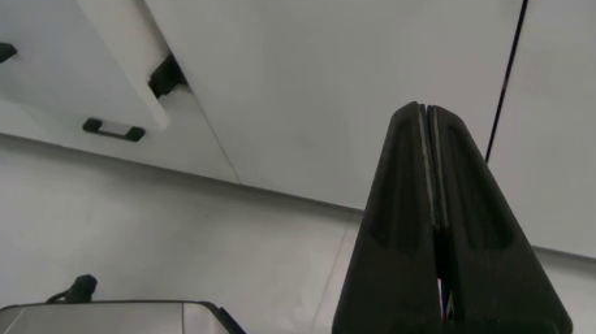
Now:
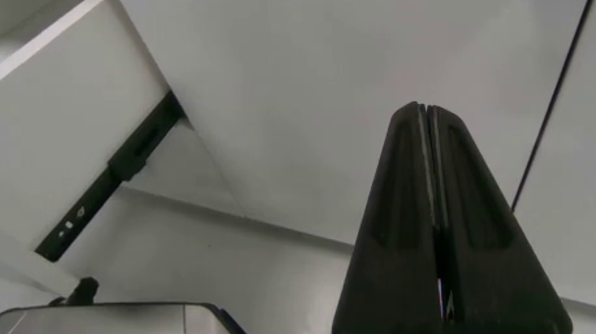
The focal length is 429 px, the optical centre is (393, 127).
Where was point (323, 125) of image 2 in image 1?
[312, 82]
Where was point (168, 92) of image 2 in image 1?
[169, 56]
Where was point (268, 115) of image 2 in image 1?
[261, 74]
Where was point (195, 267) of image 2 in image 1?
[195, 233]
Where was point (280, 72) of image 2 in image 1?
[271, 29]
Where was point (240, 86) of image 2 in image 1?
[234, 46]
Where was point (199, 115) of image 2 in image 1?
[197, 78]
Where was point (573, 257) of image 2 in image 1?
[547, 206]
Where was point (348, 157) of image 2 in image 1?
[336, 115]
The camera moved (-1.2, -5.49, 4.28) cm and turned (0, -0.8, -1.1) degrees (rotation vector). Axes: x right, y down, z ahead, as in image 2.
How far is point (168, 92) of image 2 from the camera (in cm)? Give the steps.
Match in image 1: (169, 56)
Lens distortion: small
Without the rotation = (169, 56) rotated by (0, 0.8, 1.1) degrees = (178, 52)
Shift in y = 52 - 92 = -40 px
Pixels from centre = 52 - 127 = -75 px
Depth = (focal length * move down - pixels from centre * move ahead) / shift = (429 * (-5.49) - (-75) * 4.28) / (-40) = (-2355.21 - (-321)) / (-40) = -2034.21 / (-40) = 50.9 cm
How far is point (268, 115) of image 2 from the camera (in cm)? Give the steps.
Match in image 1: (261, 74)
Lens distortion: small
Without the rotation = (261, 74) rotated by (0, 0.8, 1.1) degrees = (269, 72)
Shift in y = 72 - 115 = -43 px
Pixels from centre = 72 - 127 = -55 px
Depth = (focal length * move down - pixels from centre * move ahead) / shift = (429 * (-5.49) - (-55) * 4.28) / (-43) = (-2355.21 - (-235.4)) / (-43) = -2119.81 / (-43) = 49.3 cm
